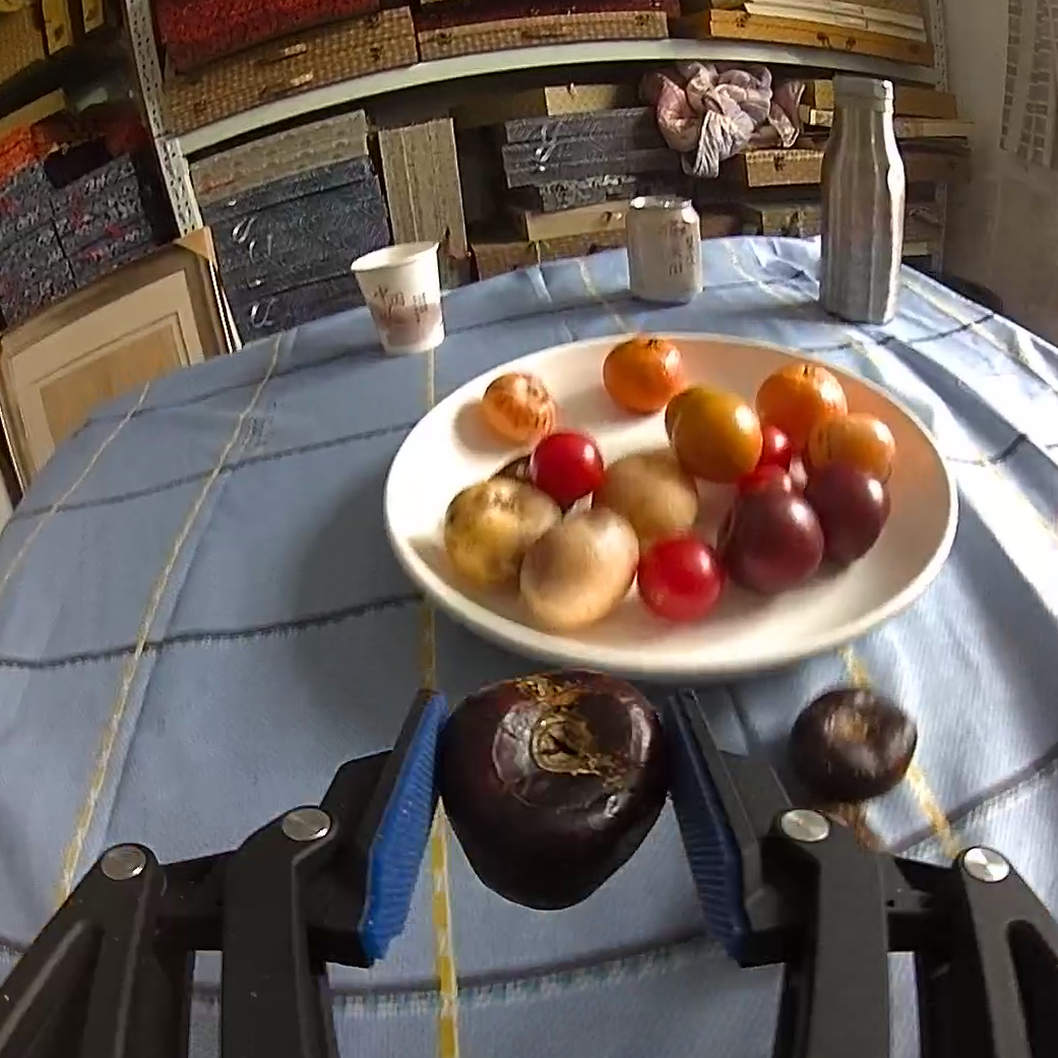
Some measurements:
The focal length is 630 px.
Operator: Would light from a torch held at the dark purple fruit seen at x=553, y=770 have to travel right or left across the picture to reach the metal bottle seen at x=864, y=179?
Robot: right
Operator: Is a small cleared corner of the counter enough for the metal bottle seen at x=864, y=179 if it's enough for the red tomato seen at x=677, y=573?
Robot: no
Operator: Going sideways from the right border of the picture to the paper cup, would the path cross the metal bottle seen at x=864, y=179's horizontal position?
Robot: yes
Operator: Would the dark purple fruit seen at x=553, y=770 need a longer hook than the red tomato seen at x=677, y=573 to pull it in to the camera?
Robot: no
Operator: Compared with the metal bottle seen at x=864, y=179, is the red tomato seen at x=677, y=573 the object that calls for a wider grip from the robot hand?
Robot: no
Operator: Shifting my gaze from the paper cup to the red tomato seen at x=677, y=573 in this shot, do my eyes move right or left?
Robot: right
